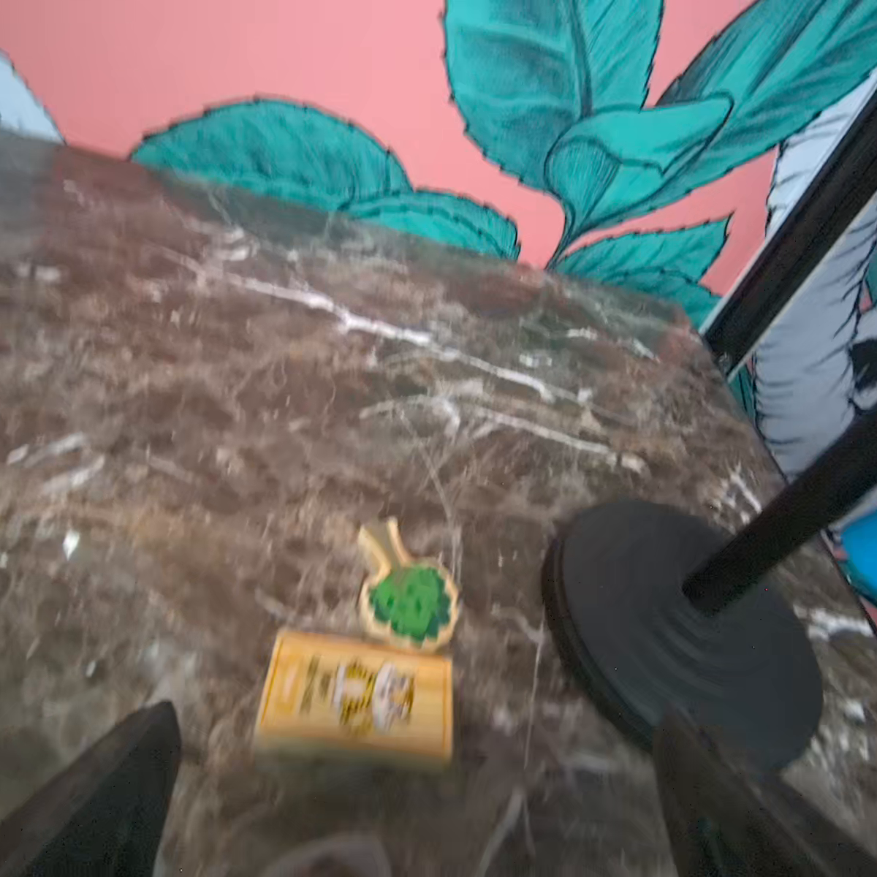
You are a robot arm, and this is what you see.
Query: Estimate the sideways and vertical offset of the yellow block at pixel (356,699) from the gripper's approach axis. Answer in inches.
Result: left 0.7 in and down 1.9 in
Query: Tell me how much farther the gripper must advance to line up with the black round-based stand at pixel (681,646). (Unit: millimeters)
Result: 83 mm
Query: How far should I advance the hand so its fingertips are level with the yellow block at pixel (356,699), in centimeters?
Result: 4.4 cm
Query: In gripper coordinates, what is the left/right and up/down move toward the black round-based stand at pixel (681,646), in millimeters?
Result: right 107 mm and down 67 mm
